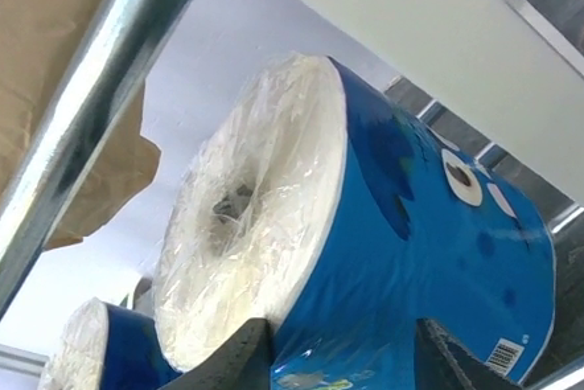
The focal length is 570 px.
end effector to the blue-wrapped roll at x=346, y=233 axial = 1.7 centimeters
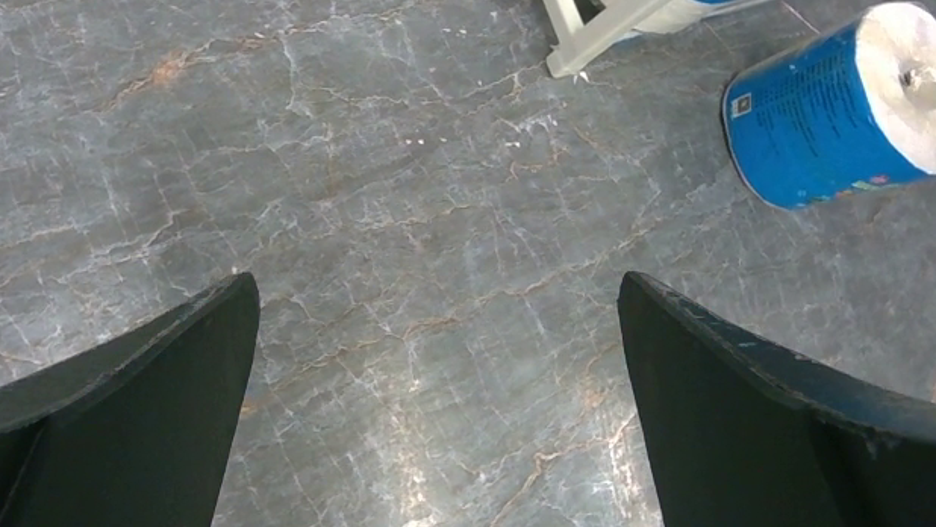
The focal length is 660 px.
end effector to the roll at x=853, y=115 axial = 19.5 centimeters
